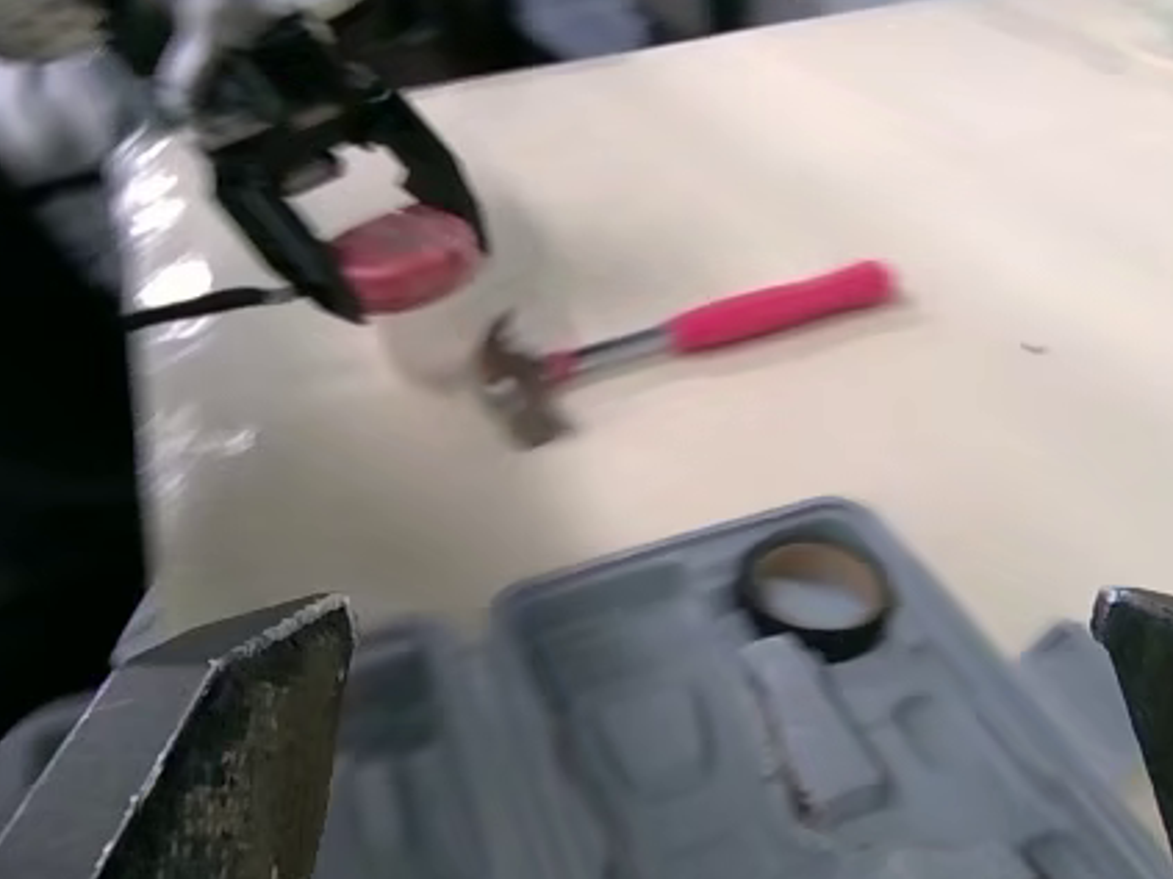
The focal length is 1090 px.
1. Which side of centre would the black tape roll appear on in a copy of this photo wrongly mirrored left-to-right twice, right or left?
right
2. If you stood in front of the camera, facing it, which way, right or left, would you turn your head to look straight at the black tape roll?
left
